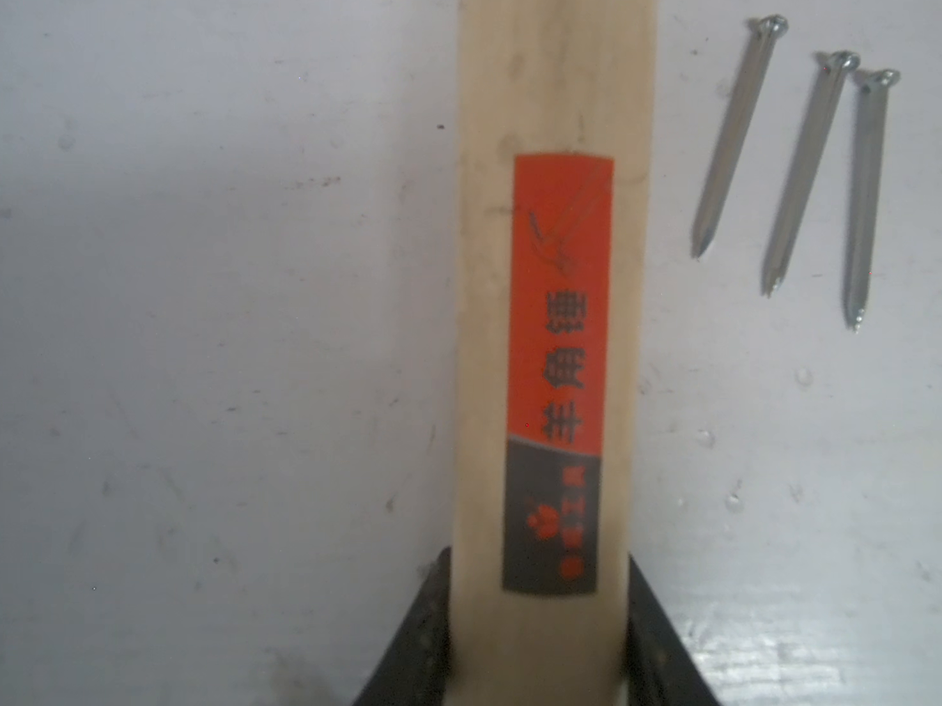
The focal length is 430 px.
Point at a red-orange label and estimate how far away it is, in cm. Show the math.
Location: (562, 184)
Endpoints: (508, 372), (604, 375)
Size in the image = √((604 - 508)² + (375 - 372)²) = 96 px
Real size ≈ 1.4 cm
Distance from the camera = focal length · real size / size in the image = 430 · 1.4 / 96 = 6.3 cm
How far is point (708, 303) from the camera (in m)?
0.105
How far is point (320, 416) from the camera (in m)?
0.102
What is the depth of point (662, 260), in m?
0.106
